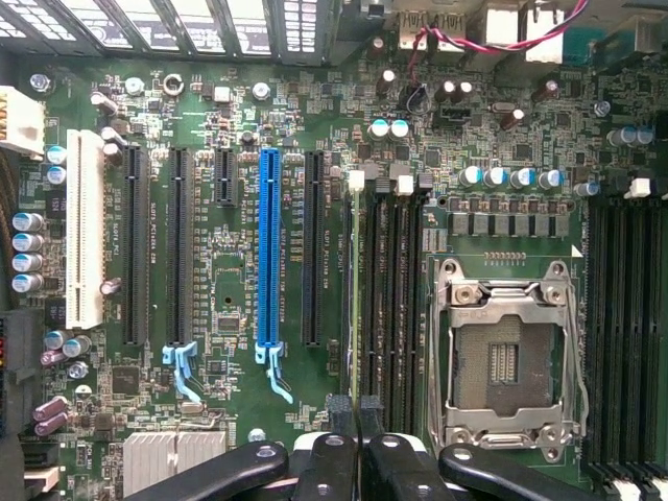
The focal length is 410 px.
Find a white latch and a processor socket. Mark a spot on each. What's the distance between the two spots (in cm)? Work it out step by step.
White latch: pixel (356, 180), depth ≈ 18.2 cm
Processor socket: pixel (501, 361), depth ≈ 20.5 cm
Gap in the image plane ≈ 11.4 cm
Depth gap = 20.5 − 18.2 = 2.3 cm
Straight-line distance = √(gap in the image plane² + depth gap²) = √(11.4² + 2.3²) = 11.6 cm
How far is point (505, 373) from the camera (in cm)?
20.5
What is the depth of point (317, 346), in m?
0.194
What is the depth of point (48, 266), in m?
0.190
